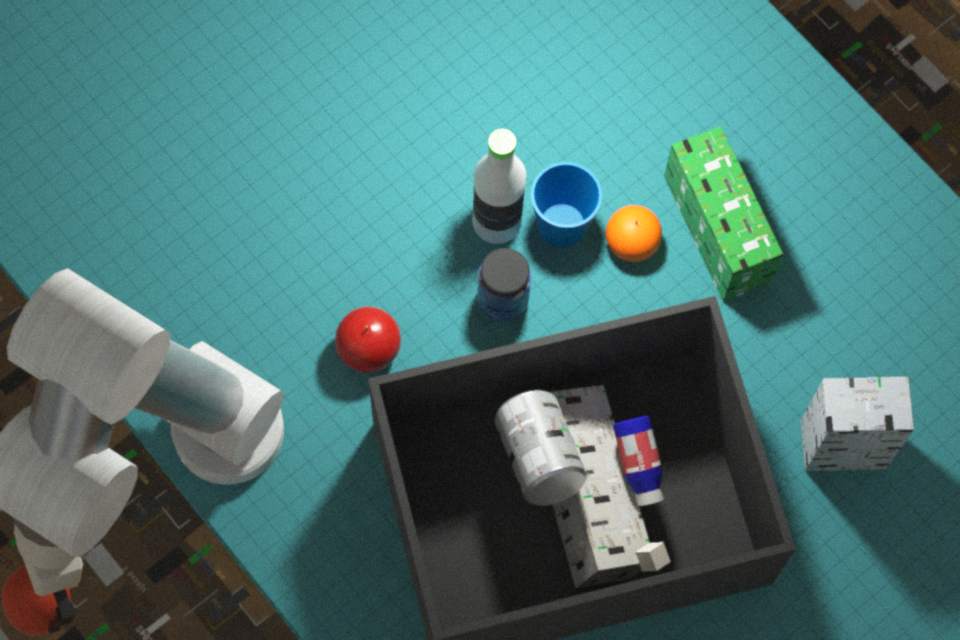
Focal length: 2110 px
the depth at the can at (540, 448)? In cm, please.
231 centimetres

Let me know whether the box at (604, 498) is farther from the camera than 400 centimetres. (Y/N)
N

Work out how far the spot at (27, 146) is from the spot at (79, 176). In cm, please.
8 centimetres

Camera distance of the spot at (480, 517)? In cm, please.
244 centimetres

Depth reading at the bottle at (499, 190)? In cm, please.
242 centimetres

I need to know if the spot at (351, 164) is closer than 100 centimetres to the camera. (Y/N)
N

